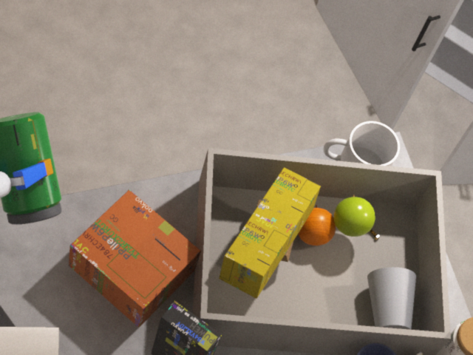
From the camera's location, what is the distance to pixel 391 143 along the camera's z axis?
2090 mm

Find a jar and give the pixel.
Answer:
[23, 154]

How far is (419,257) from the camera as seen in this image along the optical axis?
2.065 meters

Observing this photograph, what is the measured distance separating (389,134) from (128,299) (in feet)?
1.815

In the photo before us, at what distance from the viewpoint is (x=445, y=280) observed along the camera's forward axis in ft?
6.318

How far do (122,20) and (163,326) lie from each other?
1.665 meters

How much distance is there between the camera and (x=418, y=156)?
325.2 cm

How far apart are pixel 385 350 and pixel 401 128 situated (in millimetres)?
1463

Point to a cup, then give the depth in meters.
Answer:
[392,296], 1.945 meters

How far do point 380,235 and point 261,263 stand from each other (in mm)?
321

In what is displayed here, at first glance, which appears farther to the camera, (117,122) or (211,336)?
(117,122)

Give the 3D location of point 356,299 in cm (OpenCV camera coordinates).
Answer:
(20.4, 20.8, 201.5)

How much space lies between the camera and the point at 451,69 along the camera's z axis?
3395 mm

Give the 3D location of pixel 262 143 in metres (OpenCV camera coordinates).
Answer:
(0.071, -0.090, 3.194)

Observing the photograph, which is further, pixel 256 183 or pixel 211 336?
pixel 256 183

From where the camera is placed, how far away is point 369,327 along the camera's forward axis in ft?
6.129

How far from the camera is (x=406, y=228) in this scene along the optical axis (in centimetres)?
209.2

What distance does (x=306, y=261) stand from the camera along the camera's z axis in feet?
6.670

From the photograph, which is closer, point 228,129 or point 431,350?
point 431,350
